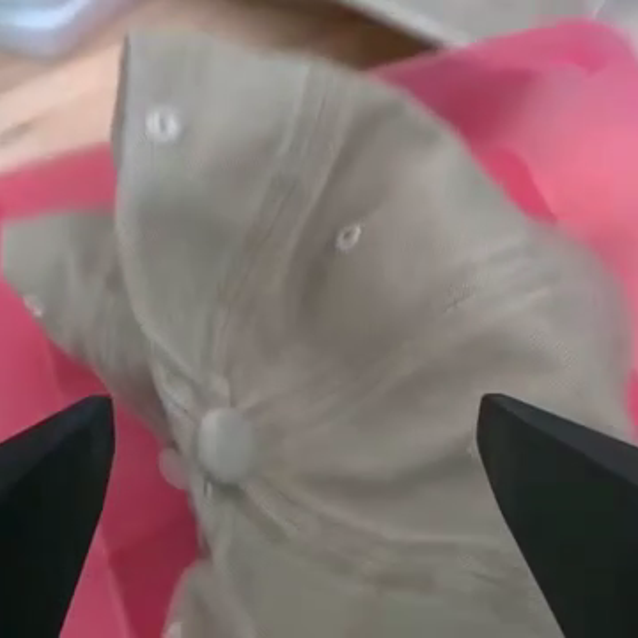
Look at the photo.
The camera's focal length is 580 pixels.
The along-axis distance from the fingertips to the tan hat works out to 1.9 in.
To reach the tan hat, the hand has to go right.
